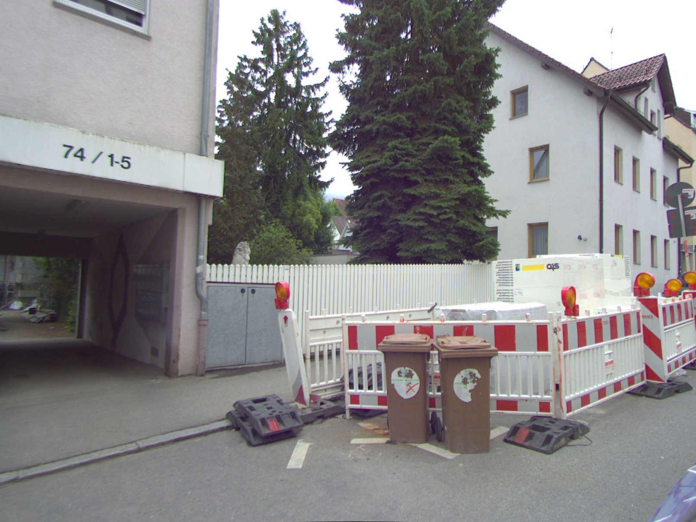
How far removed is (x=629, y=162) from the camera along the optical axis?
54.6 feet

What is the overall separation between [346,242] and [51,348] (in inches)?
308

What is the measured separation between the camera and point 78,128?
5.09 metres

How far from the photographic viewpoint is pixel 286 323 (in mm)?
7202

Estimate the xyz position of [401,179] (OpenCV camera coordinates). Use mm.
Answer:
(1401, -2028, 11165)

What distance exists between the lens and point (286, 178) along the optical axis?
1217 inches

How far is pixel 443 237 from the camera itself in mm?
10566

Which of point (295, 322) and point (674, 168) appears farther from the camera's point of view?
point (674, 168)

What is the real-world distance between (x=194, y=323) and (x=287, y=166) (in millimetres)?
25076

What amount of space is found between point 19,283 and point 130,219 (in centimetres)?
3114

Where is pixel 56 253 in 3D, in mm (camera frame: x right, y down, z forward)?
(-8412, -220, 12643)

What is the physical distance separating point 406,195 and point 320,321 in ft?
15.5

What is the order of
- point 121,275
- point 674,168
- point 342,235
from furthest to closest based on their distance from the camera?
point 674,168, point 342,235, point 121,275

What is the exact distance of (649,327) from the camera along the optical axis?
5439mm

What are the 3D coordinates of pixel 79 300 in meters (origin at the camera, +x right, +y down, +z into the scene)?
(-8.00, 1.14, 13.03)

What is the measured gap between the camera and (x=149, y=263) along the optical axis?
7257mm

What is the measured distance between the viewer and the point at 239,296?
6.70m

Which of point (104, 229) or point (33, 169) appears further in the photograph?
point (104, 229)

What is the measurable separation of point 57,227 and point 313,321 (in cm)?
739

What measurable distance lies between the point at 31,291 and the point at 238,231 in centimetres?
2462

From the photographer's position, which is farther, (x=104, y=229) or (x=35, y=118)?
(x=104, y=229)

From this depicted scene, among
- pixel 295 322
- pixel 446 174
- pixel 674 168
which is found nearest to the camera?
pixel 295 322

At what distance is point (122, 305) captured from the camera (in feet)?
30.4
